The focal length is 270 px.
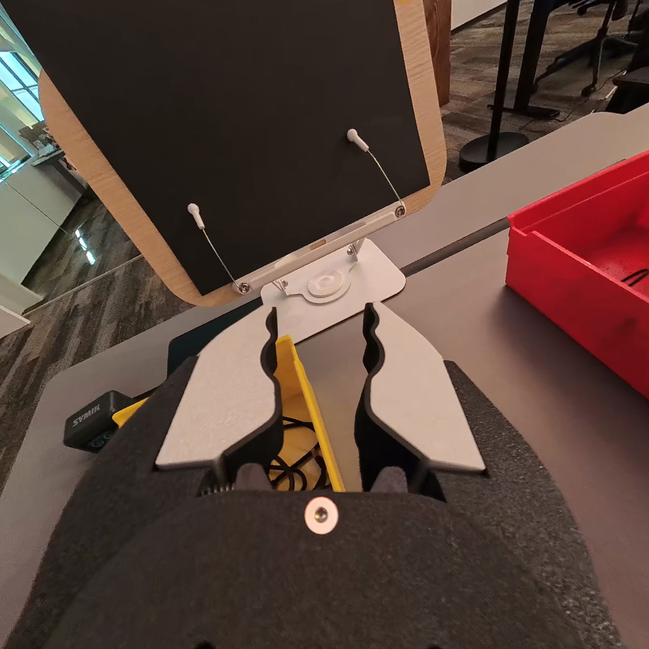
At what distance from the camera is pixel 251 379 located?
83mm

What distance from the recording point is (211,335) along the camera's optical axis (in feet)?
1.574

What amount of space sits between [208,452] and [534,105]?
2974 mm

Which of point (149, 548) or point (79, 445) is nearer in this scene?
point (149, 548)

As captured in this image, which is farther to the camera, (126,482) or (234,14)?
(234,14)

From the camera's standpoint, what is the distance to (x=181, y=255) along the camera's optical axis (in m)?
0.287

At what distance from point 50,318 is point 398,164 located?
10.585 feet

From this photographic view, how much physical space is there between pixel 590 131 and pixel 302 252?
0.625 m

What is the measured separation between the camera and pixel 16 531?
0.361 metres

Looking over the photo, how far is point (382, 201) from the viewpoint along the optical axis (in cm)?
30.3

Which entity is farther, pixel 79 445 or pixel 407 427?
pixel 79 445

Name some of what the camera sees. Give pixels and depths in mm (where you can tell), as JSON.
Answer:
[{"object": "yellow bin", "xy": [298, 379]}, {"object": "red bin", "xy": [561, 267], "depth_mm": 263}, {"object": "white stand", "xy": [372, 277], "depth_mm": 444}]

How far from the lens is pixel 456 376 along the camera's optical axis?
8.6 centimetres

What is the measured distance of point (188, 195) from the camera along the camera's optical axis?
266mm

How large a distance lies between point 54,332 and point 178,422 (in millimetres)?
2994

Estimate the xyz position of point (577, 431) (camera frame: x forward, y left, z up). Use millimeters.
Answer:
(252, -234, -99)

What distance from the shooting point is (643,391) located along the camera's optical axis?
0.249 meters

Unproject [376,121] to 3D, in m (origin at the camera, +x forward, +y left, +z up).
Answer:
(0.272, -0.052, 0.203)
